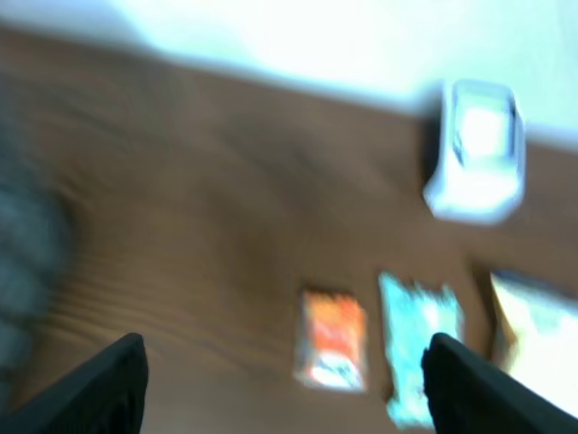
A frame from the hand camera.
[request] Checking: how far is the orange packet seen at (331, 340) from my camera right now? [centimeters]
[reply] 34.7 cm
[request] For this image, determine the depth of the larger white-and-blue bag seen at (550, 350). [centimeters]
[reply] 35.2 cm
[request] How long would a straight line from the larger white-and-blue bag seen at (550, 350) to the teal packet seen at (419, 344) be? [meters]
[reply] 0.117 m
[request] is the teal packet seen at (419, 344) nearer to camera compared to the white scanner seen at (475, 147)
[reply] yes
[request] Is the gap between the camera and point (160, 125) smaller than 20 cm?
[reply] no
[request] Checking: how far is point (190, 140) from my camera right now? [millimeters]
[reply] 452 mm
